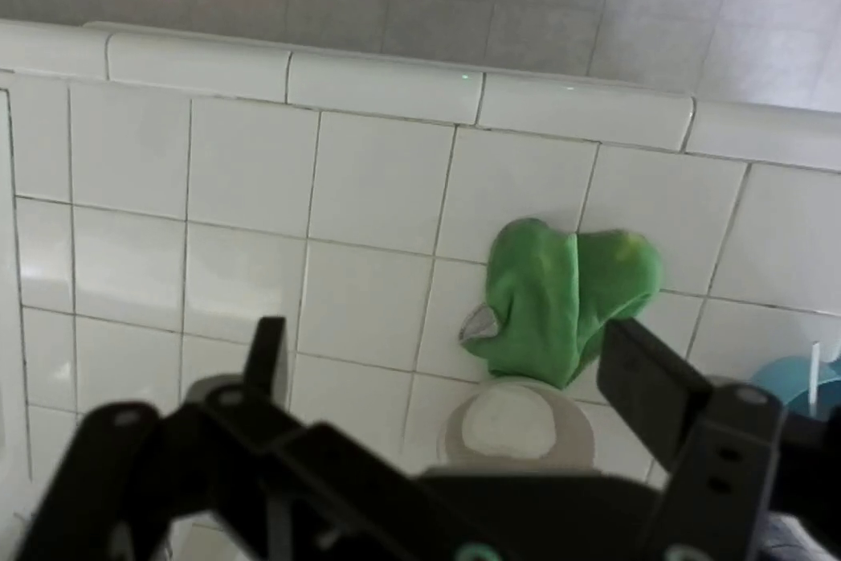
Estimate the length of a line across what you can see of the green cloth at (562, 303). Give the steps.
Actual size ≈ 12.7 cm
Opposite edges: (535, 378), (588, 233)
Size in pixels = √((588 - 535)² + (378 - 233)²) = 154 px
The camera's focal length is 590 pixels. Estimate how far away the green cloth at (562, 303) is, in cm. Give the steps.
Distance = focal length · actual size / size in pixels = 590 · 12.7 / 154 = 48.7 cm
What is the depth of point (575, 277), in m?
0.463
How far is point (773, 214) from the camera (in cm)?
45.8
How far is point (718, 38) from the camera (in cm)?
127.7
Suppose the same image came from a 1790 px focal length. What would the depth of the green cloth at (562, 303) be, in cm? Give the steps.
Distance = focal length · actual size / size in pixels = 1790 · 12.7 / 154 = 147.6 cm
